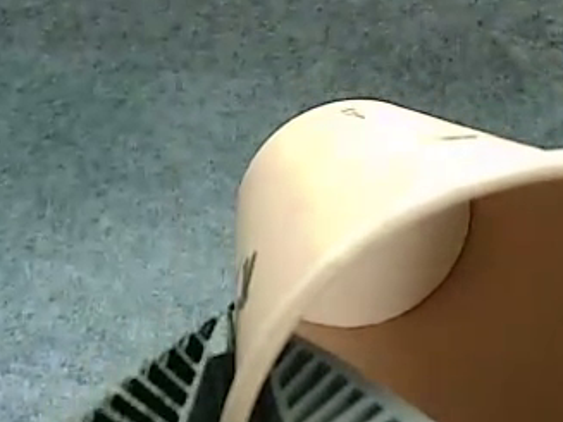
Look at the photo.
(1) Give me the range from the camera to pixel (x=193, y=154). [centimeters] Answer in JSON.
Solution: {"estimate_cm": 40.4}
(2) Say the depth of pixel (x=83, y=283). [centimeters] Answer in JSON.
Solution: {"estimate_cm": 38.1}
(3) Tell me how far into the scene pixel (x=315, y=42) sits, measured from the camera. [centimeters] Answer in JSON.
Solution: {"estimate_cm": 42.6}
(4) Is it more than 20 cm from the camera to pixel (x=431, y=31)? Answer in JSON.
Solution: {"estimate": true}
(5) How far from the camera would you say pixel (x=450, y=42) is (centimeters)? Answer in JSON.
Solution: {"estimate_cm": 42.2}
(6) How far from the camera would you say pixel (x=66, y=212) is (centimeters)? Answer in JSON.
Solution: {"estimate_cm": 39.5}
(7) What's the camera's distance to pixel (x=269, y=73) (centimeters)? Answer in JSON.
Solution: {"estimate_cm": 42.0}
